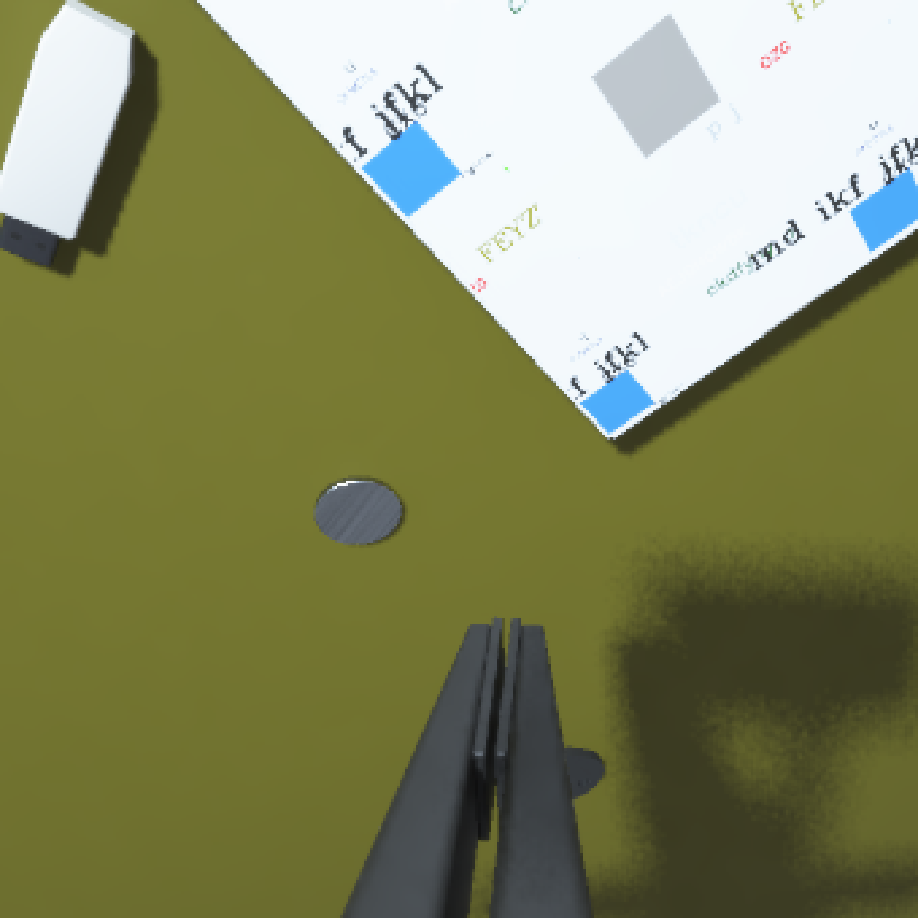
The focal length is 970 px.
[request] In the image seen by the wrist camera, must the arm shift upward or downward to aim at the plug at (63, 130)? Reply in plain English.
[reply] From the wrist cam's viewpoint, getting the tool on the plug at (63, 130) means going up.
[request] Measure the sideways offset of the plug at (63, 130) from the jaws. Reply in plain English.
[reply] Measured sideways from the fingers, the position of the plug at (63, 130) is 0.067 m to the left.
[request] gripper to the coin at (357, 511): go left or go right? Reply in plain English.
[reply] To bring the tool in line with the coin at (357, 511), nudge it left.
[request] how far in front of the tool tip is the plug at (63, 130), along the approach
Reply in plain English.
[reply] The approach depth from the fingertips to the plug at (63, 130) is about 0.047 m.
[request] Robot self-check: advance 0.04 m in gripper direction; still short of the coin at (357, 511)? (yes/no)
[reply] yes
